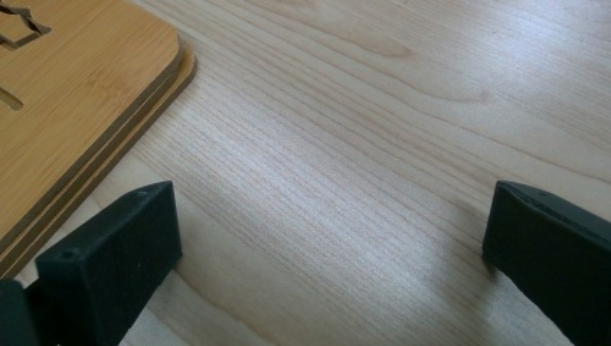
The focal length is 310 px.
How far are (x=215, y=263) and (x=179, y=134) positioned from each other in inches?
1.84

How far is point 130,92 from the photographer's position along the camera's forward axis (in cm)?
10.7

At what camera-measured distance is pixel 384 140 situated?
10.8 centimetres

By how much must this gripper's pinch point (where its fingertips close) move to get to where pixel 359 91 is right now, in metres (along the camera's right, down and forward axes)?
(0.011, -0.037, 0.003)

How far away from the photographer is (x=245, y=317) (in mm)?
88

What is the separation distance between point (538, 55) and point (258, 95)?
11.0 centimetres

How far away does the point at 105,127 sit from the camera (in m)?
0.10

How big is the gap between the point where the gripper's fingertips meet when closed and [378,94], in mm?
40

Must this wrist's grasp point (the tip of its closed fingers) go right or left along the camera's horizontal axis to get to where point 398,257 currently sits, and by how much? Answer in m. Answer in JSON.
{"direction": "right", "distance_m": 0.019}

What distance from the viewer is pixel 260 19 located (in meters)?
0.13

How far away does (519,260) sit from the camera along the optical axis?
7.1 cm

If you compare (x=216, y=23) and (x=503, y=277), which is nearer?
(x=503, y=277)

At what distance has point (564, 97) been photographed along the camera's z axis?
4.50 inches

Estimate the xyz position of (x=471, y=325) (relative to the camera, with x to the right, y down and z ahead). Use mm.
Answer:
(47, 43, 87)

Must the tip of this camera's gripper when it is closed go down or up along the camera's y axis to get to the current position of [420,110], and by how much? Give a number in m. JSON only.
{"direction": "up", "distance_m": 0.029}

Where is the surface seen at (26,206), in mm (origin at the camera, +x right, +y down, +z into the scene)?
(-82, 10, 91)

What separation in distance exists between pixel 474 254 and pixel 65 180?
12.8 centimetres

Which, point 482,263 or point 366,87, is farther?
point 366,87

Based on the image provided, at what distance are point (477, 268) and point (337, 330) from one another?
0.04m

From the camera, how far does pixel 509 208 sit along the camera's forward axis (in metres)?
0.07

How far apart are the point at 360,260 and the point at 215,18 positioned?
11.1 cm

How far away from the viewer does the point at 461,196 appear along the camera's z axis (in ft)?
0.33

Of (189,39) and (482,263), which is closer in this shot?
(482,263)

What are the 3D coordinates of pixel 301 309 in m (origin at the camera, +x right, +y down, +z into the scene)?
(-0.001, 0.039, 0.089)

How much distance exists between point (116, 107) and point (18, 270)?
0.06 meters
